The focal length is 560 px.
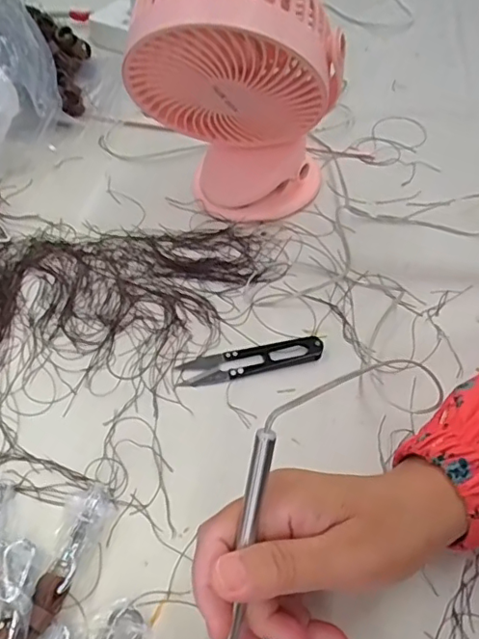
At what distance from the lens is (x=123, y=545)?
1.020 feet

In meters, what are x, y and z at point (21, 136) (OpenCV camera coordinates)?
(-0.174, -0.145, 0.462)

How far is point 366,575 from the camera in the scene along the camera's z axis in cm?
23.2

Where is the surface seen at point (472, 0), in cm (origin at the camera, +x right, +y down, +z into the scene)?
(25.4, -34.5, 63.8)

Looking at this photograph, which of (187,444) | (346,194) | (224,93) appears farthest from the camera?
(346,194)

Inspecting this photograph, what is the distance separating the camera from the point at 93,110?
0.54 metres

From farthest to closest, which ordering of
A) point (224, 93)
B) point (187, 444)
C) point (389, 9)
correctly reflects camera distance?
point (389, 9), point (224, 93), point (187, 444)

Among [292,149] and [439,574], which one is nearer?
[439,574]

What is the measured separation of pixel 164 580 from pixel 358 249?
0.28 meters

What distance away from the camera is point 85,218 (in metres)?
0.46

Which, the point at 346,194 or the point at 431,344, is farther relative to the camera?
the point at 346,194

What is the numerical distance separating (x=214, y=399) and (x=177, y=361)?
4.1cm

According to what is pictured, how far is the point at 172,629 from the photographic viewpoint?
0.924 ft

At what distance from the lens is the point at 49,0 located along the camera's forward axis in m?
0.69

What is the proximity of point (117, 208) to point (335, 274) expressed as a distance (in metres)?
0.19

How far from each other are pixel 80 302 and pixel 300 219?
19.0 centimetres

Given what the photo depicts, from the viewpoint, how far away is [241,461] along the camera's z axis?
0.34 m

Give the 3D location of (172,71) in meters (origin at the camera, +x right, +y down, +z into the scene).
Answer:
(-0.043, -0.159, 0.375)

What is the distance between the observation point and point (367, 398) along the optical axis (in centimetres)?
37.0

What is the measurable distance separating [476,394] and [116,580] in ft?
0.73

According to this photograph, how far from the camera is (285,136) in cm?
43.8

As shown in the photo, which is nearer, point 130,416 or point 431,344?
point 130,416

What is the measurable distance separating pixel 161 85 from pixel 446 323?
0.860 feet
